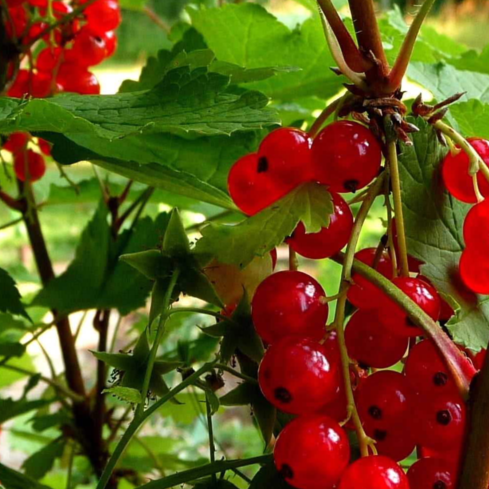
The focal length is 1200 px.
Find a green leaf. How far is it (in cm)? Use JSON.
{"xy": [270, 49], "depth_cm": 20.8}
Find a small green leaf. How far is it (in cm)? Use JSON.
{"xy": [266, 227], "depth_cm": 14.3}
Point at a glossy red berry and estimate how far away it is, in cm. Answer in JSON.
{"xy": [298, 374], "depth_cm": 14.0}
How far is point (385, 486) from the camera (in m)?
0.138
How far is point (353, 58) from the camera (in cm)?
14.2
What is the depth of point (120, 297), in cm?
21.5
